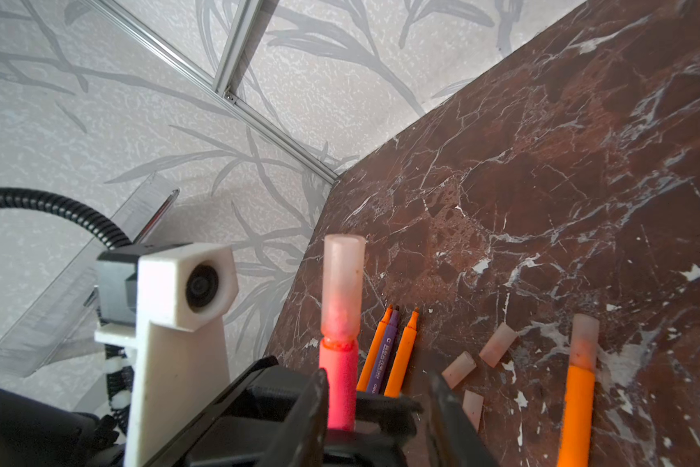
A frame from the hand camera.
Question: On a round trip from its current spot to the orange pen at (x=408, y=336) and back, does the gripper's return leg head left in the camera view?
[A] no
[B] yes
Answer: B

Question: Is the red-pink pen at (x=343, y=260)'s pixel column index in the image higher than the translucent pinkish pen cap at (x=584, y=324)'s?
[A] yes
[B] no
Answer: B

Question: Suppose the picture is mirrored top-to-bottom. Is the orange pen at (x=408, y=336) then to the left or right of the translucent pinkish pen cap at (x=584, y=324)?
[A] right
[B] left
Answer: B

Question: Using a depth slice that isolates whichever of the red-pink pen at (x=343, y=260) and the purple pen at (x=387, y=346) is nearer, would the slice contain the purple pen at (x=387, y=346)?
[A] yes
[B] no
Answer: B

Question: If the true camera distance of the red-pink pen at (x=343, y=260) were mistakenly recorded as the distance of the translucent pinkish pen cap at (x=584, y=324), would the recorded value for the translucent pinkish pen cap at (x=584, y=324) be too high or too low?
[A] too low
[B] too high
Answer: A

